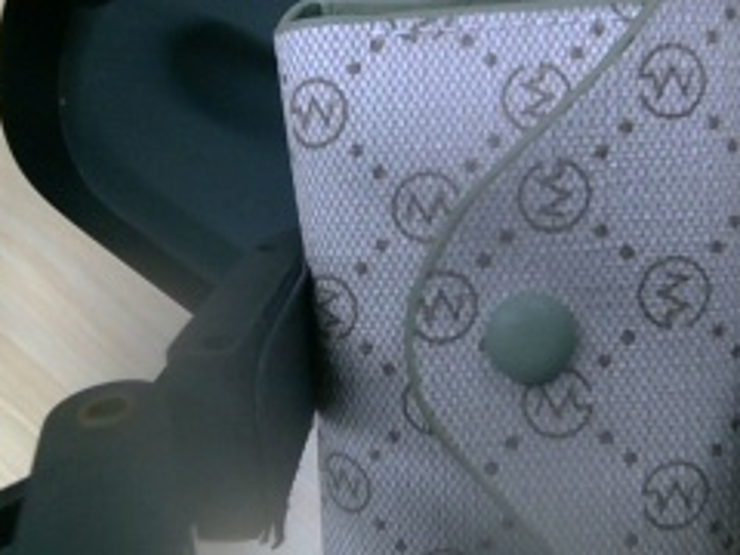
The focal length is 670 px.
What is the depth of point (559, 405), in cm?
8.0
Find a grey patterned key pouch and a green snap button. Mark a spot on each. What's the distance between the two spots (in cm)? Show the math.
Grey patterned key pouch: at (525, 127), depth: about 7.6 cm
Green snap button: at (528, 340), depth: about 7.7 cm
Offset in the image plane: about 2.4 cm
Depth offset = 7.7 - 7.6 = 0.1 cm
Straight-line distance = sqrt(offset in the image plane^2 + depth offset^2) = sqrt(2.4^2 + 0.1^2) = 2.4 cm
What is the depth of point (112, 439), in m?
0.062
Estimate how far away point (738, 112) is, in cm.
7.5
